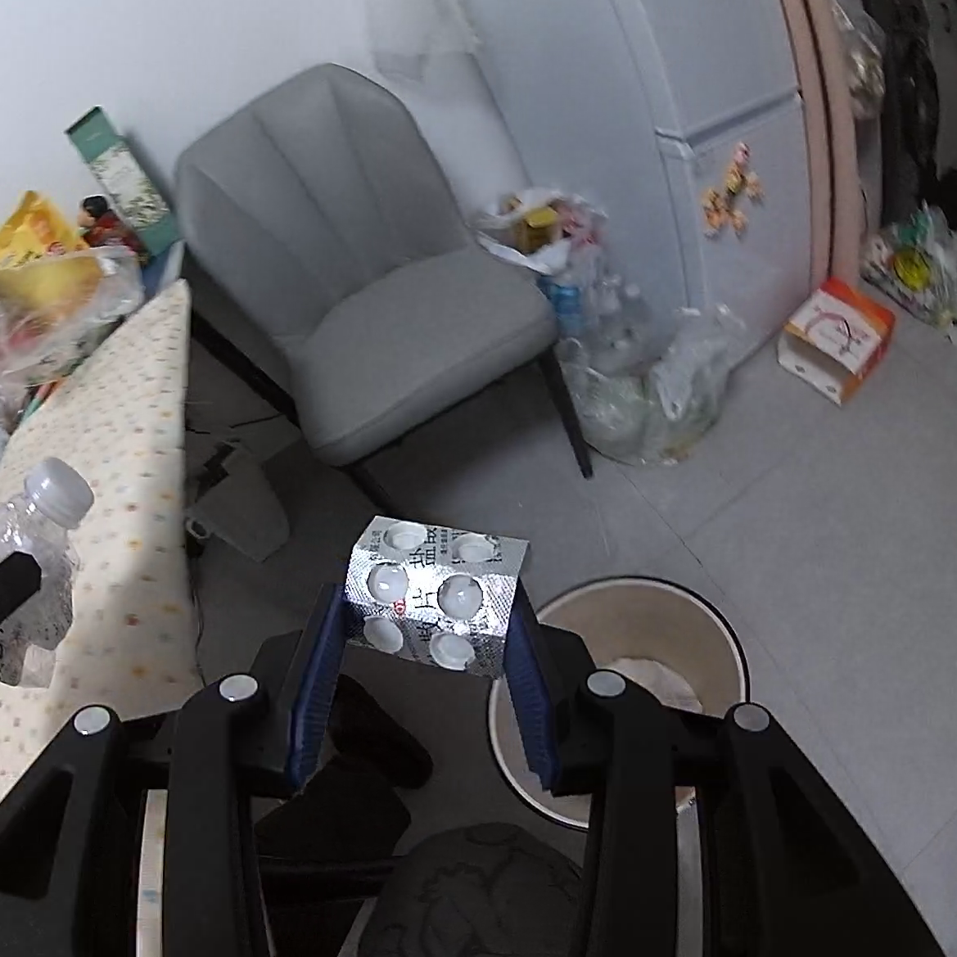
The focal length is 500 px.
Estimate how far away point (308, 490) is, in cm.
136.5
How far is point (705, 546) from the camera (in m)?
0.805
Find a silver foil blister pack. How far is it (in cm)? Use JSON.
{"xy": [435, 597], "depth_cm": 10.6}
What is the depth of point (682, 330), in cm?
76.9
